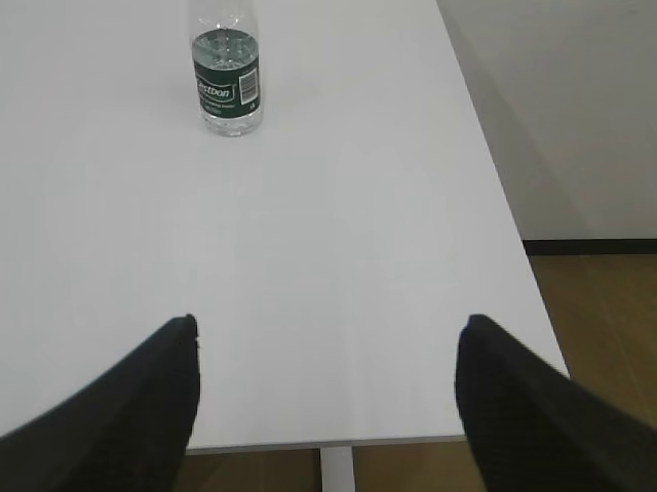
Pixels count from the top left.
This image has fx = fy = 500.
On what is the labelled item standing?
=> On a white table
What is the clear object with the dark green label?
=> A plastic bottle
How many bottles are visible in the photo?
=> One
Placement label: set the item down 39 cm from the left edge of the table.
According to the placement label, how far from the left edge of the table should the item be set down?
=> 39 cm
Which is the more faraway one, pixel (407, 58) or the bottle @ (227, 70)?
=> pixel (407, 58)
